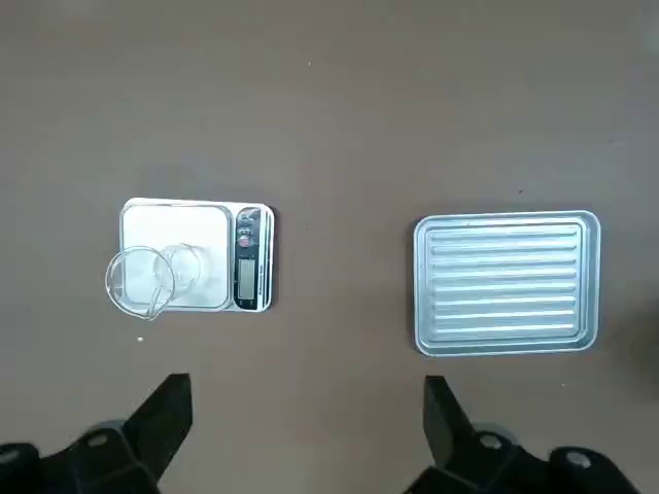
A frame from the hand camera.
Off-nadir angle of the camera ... 5 deg
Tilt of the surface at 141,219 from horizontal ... 3 deg
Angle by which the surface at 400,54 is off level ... 0 deg
